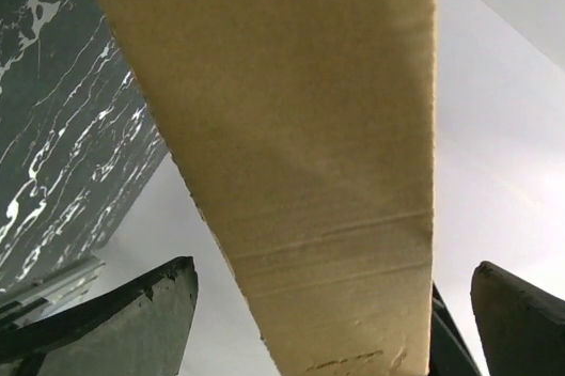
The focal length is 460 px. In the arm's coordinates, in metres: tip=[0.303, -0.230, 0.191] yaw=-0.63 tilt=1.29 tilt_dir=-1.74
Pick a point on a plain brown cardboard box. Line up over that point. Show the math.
Plain brown cardboard box: pixel (277, 42)
Going straight down, the gripper lands at: (332, 267)
Offset right in the picture ≈ 0.051 m (measured parallel to the ground, though from here the point appears left of the landing spot)
Offset up in the picture ≈ 0.042 m
Picture right, in the arm's axes = (cos(yaw), sin(yaw)) = (cos(-0.63), sin(-0.63)) = (0.808, -0.589)
Picture up, in the arm's axes = (-sin(yaw), cos(yaw)) = (0.589, 0.808)
Move = offset right * picture right + offset up * picture up = 0.051 * (0.808, -0.589) + 0.042 * (0.589, 0.808) = (0.066, 0.004) m
Target = tip + move = (0.303, -0.230) + (0.066, 0.004) = (0.369, -0.226) m
Distance to move = sqrt(0.066^2 + 0.004^2) = 0.066 m
Lined up to begin with (within 0.02 m)? 0.066 >= 0.02, so no
